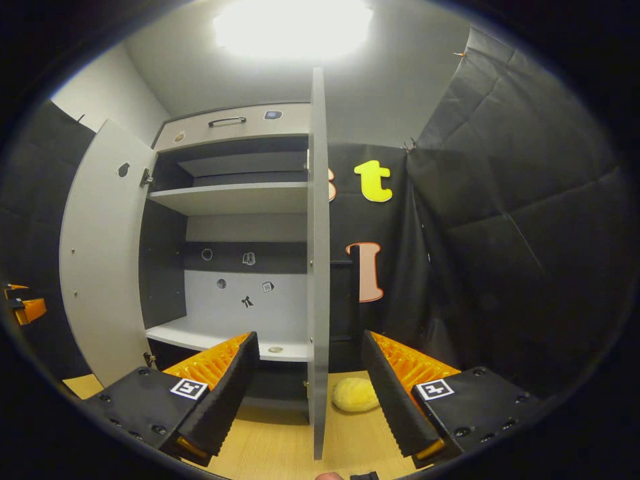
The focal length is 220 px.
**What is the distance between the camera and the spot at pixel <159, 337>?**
Close to 12.5 centimeters.

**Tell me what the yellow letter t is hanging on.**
The yellow letter t is on the dark curtain-like backdrop.

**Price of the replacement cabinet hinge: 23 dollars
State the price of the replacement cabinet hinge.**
The replacement cabinet hinge costs 23 dollars.

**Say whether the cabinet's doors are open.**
Yes, the cabinet's doors are open.

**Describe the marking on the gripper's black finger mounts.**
Black-and-white square tags

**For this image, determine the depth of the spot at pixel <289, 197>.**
About 17.9 centimeters from the camera.

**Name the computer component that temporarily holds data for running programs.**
RAM temporarily holds data for running programs.

